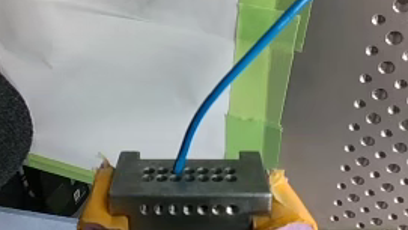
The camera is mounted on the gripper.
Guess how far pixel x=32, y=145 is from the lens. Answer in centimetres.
around 48 centimetres
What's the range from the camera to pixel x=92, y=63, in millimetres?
around 376 millimetres
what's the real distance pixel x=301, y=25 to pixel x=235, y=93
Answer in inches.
around 3 inches
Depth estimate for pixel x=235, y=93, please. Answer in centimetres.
around 33 centimetres
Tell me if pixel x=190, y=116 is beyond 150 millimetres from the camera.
yes
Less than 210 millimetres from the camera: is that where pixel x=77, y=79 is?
no
